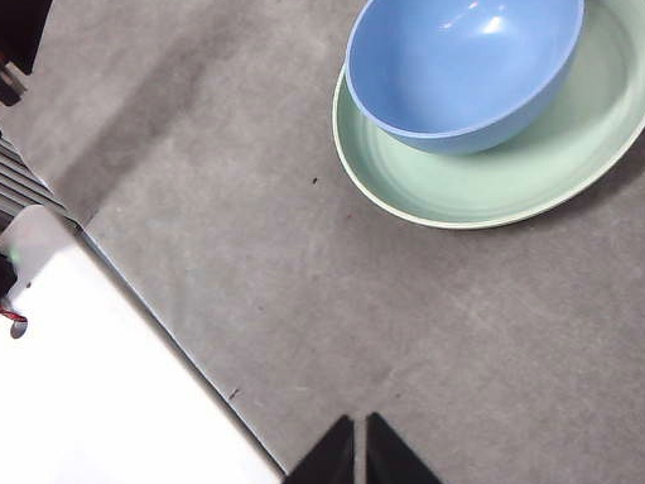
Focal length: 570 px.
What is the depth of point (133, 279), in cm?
44.5
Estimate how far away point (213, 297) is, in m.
0.41
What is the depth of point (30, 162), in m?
0.54
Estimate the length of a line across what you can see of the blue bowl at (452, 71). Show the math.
True size ≈ 12.8 cm
Opposite edges: (346, 74), (566, 74)
Apparent size = 566 - 346 = 220 px
